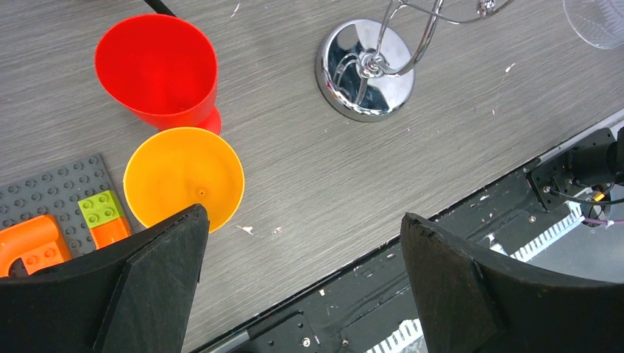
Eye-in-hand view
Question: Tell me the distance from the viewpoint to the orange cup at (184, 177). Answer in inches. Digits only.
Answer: 12.2

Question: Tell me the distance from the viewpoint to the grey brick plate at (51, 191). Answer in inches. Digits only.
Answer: 13.6

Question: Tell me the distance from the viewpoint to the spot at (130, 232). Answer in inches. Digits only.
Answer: 14.0

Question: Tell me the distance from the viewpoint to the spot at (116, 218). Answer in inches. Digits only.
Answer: 13.4

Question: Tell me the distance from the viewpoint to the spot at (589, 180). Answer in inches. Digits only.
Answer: 19.4

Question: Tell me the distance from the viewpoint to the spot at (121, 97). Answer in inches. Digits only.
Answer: 9.6

